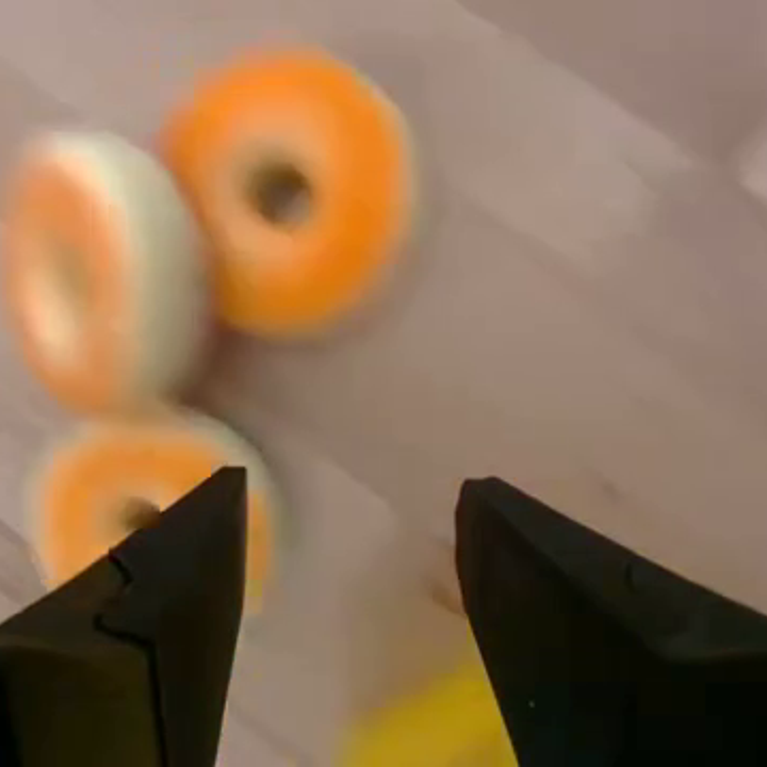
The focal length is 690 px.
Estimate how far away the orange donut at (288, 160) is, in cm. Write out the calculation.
Physical span ~ 7.9 cm
Edge pixels: (254, 55), (346, 312)
Span in the image = sqrt((346 - 254)**2 + (312 - 55)**2) = 273 px
Depth = focal length * physical span / span in the image = 690 * 7.9 / 273 = 20.0 cm
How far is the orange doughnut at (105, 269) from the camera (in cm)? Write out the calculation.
Physical span ~ 7.7 cm
Edge pixels: (105, 135), (105, 408)
Span in the image = 408 - 135 = 273 px
Depth = focal length * physical span / span in the image = 690 * 7.7 / 273 = 19.5 cm
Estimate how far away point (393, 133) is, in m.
0.194
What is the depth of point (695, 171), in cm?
20.7
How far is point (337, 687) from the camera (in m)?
0.245
